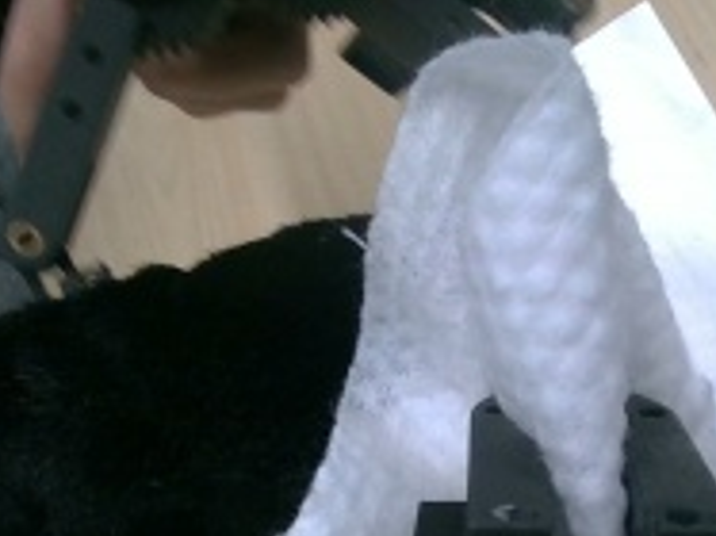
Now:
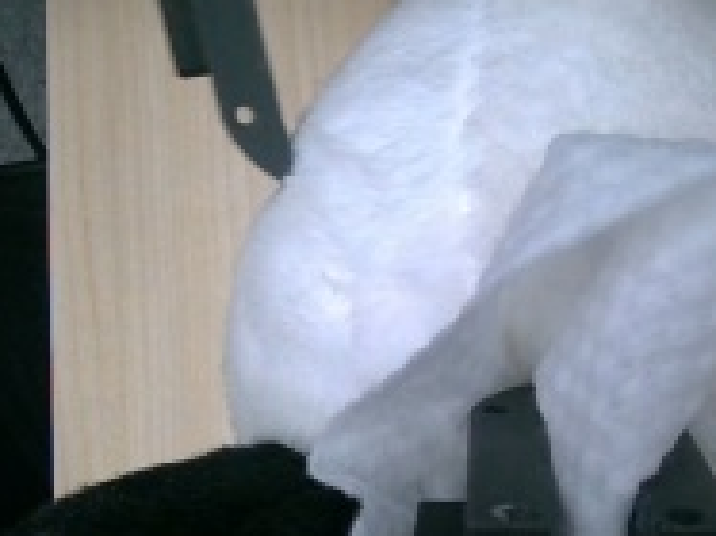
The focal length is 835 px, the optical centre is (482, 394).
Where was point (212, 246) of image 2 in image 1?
hidden
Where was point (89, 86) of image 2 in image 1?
hidden
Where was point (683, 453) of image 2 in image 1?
on the gripper
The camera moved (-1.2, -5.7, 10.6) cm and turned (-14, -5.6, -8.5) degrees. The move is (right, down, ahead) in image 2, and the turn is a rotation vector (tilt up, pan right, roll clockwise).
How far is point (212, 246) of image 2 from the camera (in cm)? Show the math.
Same point in image 1: hidden, so can't triangulate
Depth by eye ≈ 24.0 cm
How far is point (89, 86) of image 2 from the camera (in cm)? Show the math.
Same point in image 1: hidden, so can't triangulate
Depth by eye ≈ 25.6 cm
